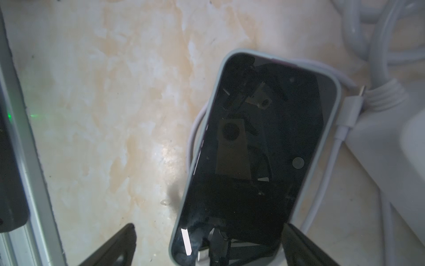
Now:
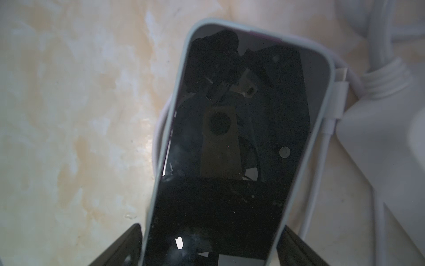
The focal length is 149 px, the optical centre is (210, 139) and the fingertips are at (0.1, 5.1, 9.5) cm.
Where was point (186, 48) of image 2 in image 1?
[220, 74]
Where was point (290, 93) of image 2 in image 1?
[305, 105]
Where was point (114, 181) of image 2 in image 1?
[154, 172]
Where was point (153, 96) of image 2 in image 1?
[190, 105]
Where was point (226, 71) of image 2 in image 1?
[243, 84]
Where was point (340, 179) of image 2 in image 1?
[349, 180]
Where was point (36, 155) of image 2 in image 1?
[96, 149]
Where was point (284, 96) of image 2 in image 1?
[299, 108]
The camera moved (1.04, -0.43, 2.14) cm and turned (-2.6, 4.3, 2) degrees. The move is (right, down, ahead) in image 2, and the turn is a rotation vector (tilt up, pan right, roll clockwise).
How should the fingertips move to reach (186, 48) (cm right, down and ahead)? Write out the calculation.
Same point in image 1: (220, 74)
Lens distortion: small
Corrected for the turn = (220, 74) rotated by (2.6, -4.3, -2) degrees = (206, 66)
Disparity in x = 206 - 186 = 20 px
Pixels from centre = 206 - 210 = -4 px
Depth = (focal length · move right - pixels from centre · move ahead) / disparity = (149 · 1.04 - (-4) · 2.14) / 20 = (154.96 - (-8.56)) / 20 = 163.52 / 20 = 8.2 cm
Right of the camera ≈ -1.3 cm
Down from the camera ≈ -4.7 cm
From the fingertips = (right, down, depth) - fingertips = (-1.3, -4.7, 8.2) - (0.1, 5.1, 9.5) = (-1.4, -9.8, -1.3) cm
Would the fingertips close on that exact spot? no
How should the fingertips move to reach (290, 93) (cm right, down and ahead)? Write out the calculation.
Same point in image 1: (305, 105)
Lens distortion: small
Corrected for the turn = (305, 105) rotated by (2.6, -4.3, -2) degrees = (290, 96)
Disparity in y = 96 - 93 = 3 px, too small to triangulate
Estimated depth ≈ 7.7 cm
Right of the camera ≈ 4.2 cm
Down from the camera ≈ -2.2 cm
From the fingertips = (right, down, depth) - fingertips = (4.2, -2.2, 7.7) - (0.1, 5.1, 9.5) = (4.1, -7.3, -1.8) cm
Would the fingertips close on that exact spot? no
